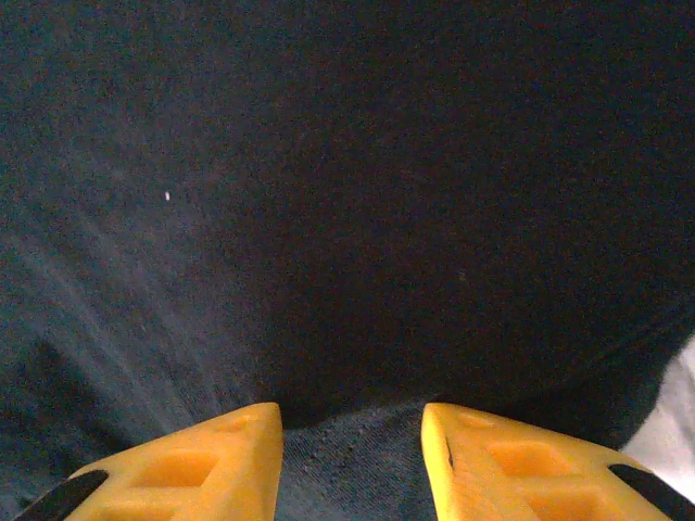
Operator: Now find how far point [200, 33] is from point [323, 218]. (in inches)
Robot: 2 inches
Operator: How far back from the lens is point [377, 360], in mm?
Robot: 94 millimeters
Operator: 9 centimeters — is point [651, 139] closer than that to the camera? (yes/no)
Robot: yes
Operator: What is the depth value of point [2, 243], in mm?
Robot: 129 millimeters
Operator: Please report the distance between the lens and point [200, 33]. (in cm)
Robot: 9 centimeters
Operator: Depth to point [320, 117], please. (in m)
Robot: 0.09 meters
